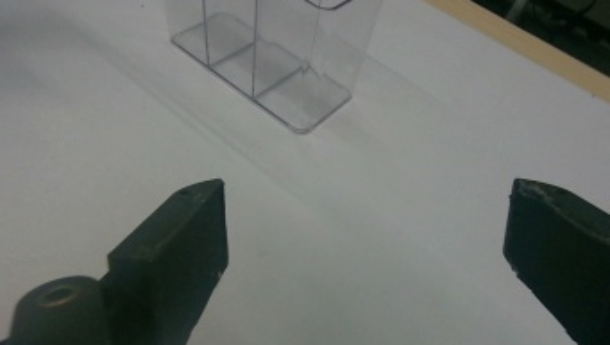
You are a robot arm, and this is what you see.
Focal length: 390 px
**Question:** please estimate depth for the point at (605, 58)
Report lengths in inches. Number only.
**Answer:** 58.3

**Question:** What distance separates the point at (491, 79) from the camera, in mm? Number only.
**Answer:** 313

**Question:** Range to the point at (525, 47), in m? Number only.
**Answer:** 0.381

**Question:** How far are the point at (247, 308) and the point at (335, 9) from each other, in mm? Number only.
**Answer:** 141

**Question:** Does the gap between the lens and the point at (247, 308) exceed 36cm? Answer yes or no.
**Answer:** no

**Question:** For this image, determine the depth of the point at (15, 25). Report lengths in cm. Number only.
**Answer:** 26.6

